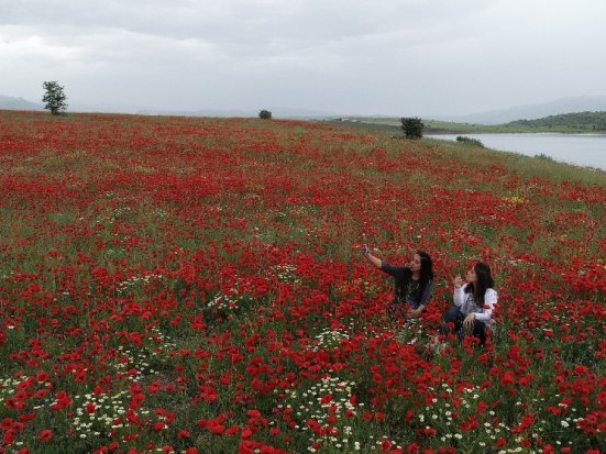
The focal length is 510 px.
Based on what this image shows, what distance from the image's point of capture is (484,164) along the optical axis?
86.6 feet

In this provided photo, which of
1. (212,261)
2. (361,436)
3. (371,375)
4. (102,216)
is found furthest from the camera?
(102,216)

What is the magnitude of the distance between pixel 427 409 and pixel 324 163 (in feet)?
67.5

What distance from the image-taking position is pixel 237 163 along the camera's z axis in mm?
24028

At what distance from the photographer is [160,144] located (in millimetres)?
29169

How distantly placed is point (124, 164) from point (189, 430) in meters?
18.9

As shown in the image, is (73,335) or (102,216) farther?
(102,216)

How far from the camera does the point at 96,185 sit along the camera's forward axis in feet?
57.7

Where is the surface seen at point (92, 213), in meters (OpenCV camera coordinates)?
(-5.53, -0.35, 13.83)

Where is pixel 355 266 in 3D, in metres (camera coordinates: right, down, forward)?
(1.00, 0.74, 9.62)

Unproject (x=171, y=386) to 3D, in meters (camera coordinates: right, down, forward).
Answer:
(-1.32, 1.61, 5.24)

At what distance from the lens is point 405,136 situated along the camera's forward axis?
42615mm

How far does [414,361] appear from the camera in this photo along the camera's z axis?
5694 mm

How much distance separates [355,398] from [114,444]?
2260 millimetres

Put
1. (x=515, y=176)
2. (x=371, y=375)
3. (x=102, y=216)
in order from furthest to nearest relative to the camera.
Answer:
(x=515, y=176) > (x=102, y=216) > (x=371, y=375)

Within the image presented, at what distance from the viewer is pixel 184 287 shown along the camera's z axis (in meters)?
8.81

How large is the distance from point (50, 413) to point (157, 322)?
205 centimetres

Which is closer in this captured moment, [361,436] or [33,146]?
[361,436]

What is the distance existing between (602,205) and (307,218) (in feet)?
34.0

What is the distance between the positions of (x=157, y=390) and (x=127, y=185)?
44.3ft

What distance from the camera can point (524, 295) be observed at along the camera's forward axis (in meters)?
8.38

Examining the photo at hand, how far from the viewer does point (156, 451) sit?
4.59 metres

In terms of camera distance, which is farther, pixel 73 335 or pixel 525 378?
pixel 73 335
